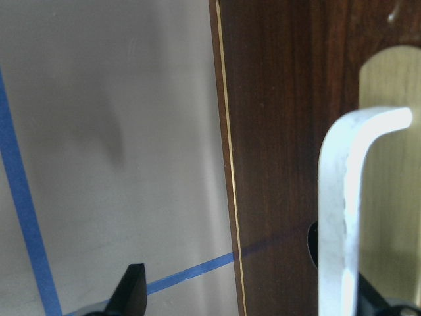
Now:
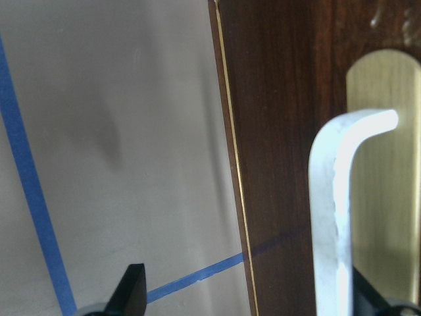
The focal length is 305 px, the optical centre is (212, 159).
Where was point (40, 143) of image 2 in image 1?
[27, 131]
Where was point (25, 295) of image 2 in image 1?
[6, 288]
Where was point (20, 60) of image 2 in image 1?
[9, 44]
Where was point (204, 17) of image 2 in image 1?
[204, 9]
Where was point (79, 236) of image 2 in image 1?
[64, 229]
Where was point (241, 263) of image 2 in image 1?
[231, 262]
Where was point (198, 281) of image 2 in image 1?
[186, 280]
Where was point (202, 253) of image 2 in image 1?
[192, 251]
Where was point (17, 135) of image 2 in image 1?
[3, 122]
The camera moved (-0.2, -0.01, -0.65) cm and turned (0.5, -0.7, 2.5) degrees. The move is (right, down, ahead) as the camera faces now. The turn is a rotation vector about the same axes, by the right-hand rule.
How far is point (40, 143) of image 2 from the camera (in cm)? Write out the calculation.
In image 1: (27, 131)
Lens distortion: small
With the camera's turn undone = (27, 131) rotated by (-0.5, 0.7, -2.5) degrees = (31, 142)
Disparity in x = 31 − 40 = -9 px, too small to triangulate
Estimated depth ≈ 19.9 cm
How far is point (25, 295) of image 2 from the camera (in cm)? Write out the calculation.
In image 1: (6, 288)
Lens distortion: small
With the camera's turn undone = (6, 288) rotated by (-0.5, 0.7, -2.5) degrees = (16, 299)
Disparity in x = 16 − 25 = -9 px, too small to triangulate
Estimated depth ≈ 20.7 cm
